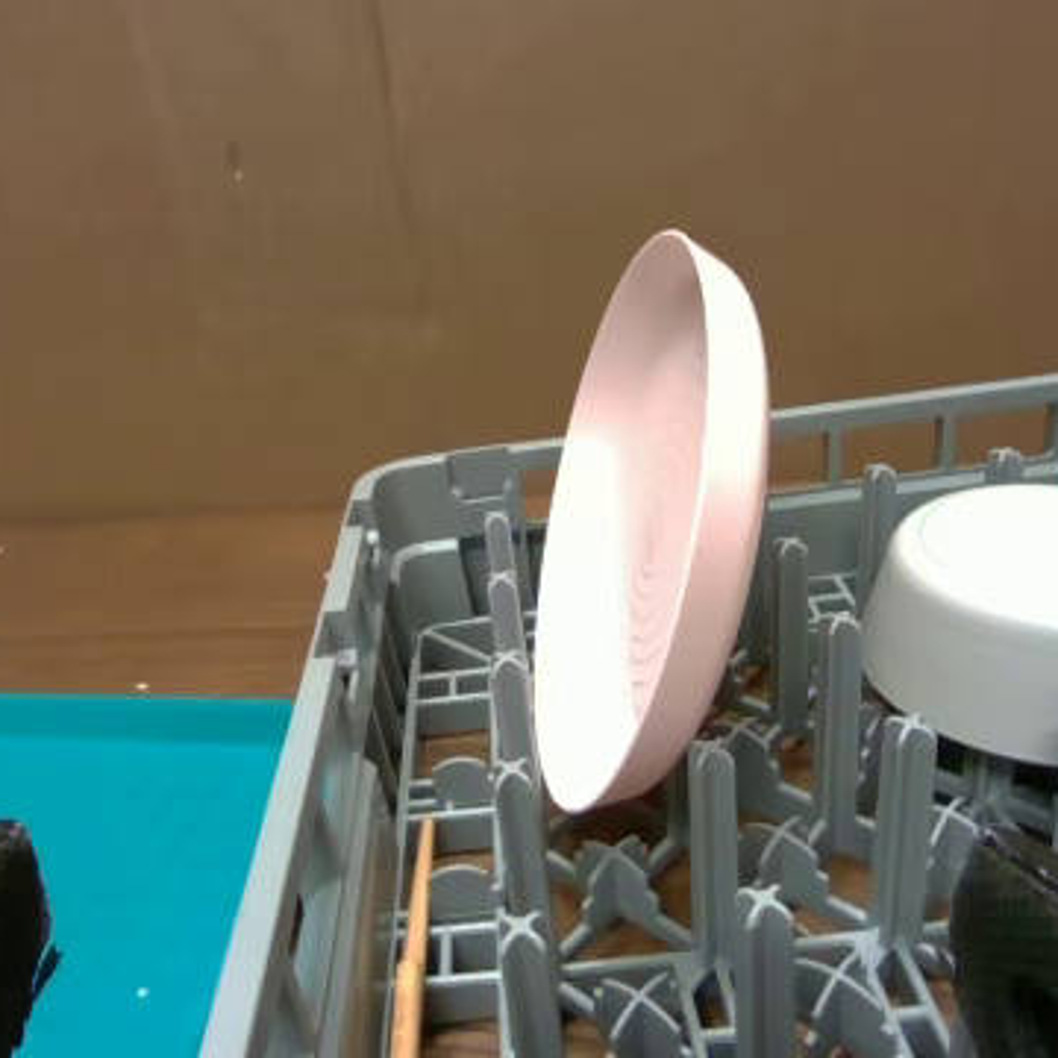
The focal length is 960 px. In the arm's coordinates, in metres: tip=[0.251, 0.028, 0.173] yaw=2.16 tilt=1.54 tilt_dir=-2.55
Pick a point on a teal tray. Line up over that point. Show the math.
Teal tray: pixel (133, 777)
Going straight down, the gripper lands: below the image
Gap right in the image ≈ -0.184 m
Gap up in the image ≈ 0.253 m
Image right, in the arm's axes = (cos(yaw), sin(yaw)) = (cos(2.16), sin(2.16)) = (-0.556, 0.831)
Image up, in the arm's axes = (-sin(yaw), cos(yaw)) = (-0.831, -0.556)
Move = gap right × image right + gap up × image up = -0.184 × (-0.556, 0.831) + 0.253 × (-0.831, -0.556) = (-0.108, -0.294) m
Goal = tip + move = (0.251, 0.028) + (-0.108, -0.294) = (0.143, -0.266) m
Distance to move = √((-0.108)² + (-0.294)²) = 0.313 m
Lined up before the move (within 0.02 m)? 0.313 ≥ 0.02, so no
